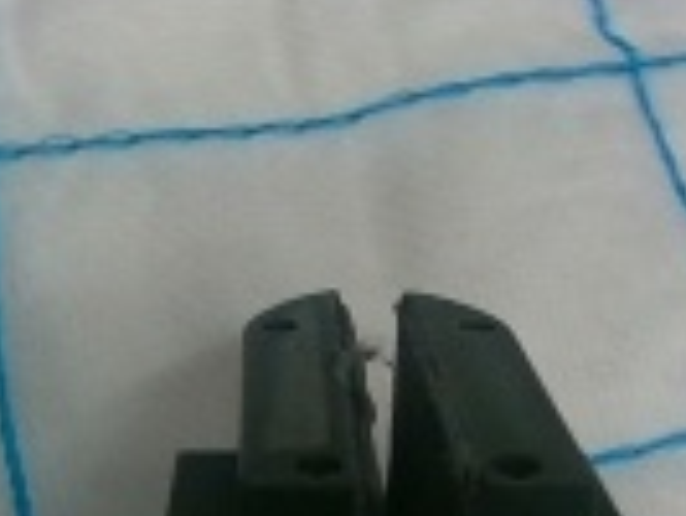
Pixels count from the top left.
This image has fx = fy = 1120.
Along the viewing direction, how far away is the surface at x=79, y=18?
139 millimeters.
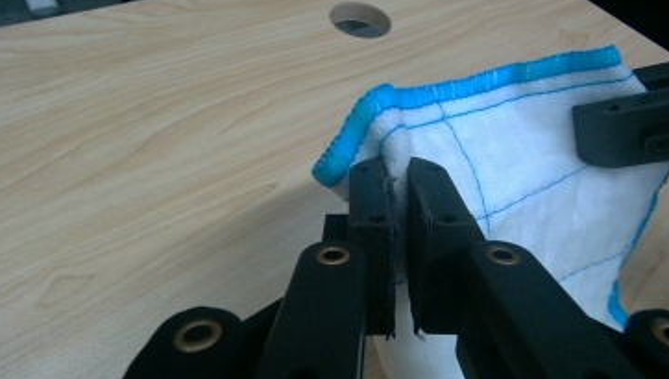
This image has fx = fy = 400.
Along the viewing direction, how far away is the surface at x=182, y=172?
215 millimeters.
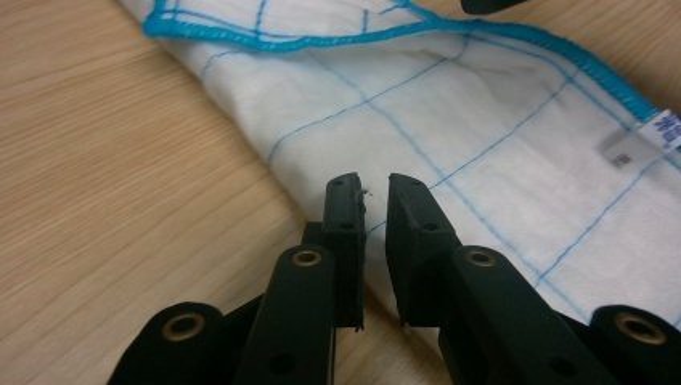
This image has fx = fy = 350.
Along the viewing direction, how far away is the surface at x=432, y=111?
158 millimeters.
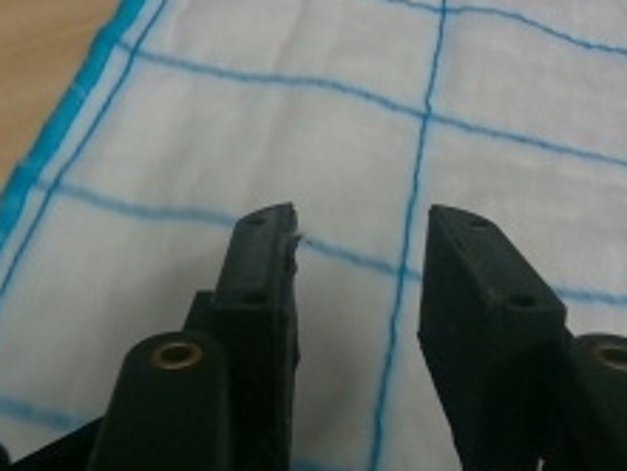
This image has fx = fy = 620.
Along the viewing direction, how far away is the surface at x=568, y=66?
183 millimeters.
